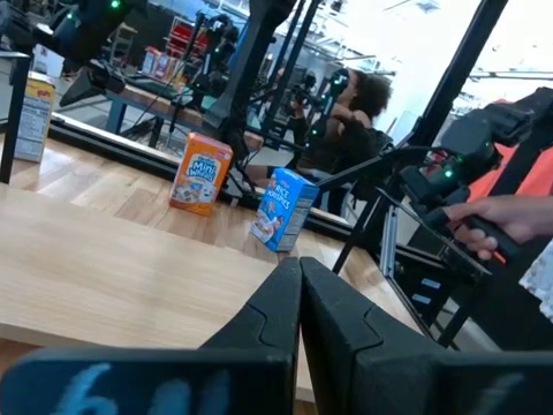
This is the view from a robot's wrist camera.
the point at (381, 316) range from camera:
2.7 in
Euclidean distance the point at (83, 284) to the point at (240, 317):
10.9 in
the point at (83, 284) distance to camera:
11.7 in
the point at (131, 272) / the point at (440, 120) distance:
25.4 in
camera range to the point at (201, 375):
1.4 in
